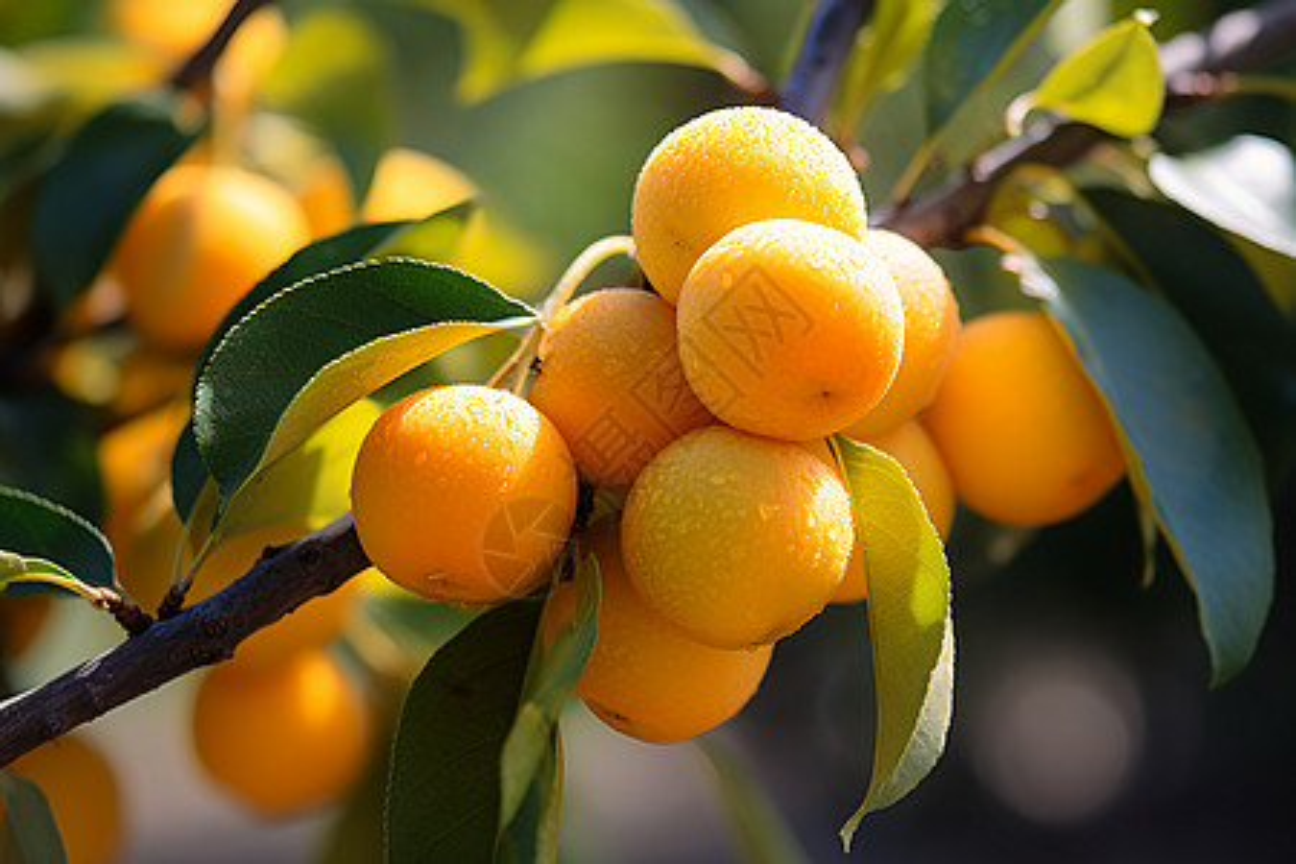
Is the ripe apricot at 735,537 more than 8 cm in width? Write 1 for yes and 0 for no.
0
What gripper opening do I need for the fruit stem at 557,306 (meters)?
The fruit stem at 557,306: about 0.003 m.
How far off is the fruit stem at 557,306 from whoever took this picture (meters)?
Maybe 0.388 m.
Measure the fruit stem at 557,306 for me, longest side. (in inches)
close to 1.4 in
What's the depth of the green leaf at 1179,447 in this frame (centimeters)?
The green leaf at 1179,447 sits about 42.3 cm away.
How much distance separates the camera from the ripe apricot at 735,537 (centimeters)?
34.2 cm.
